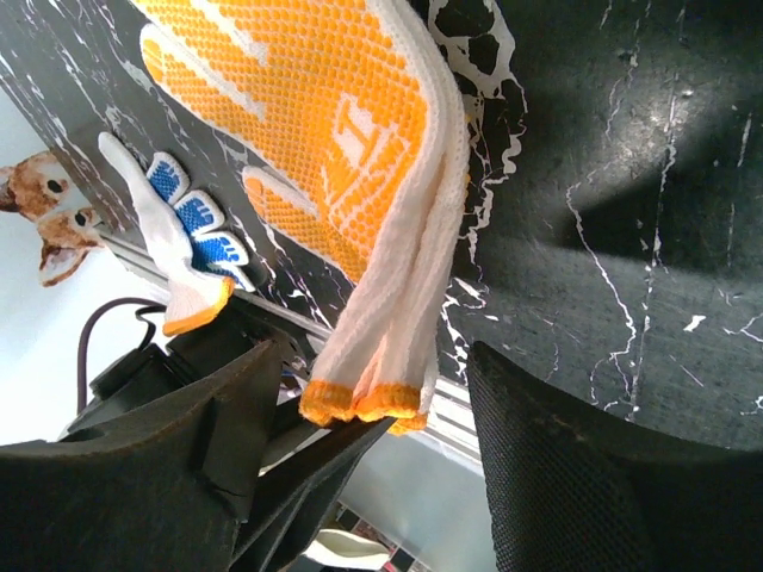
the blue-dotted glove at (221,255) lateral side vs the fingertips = left
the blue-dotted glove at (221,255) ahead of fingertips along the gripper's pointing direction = 0.167 metres
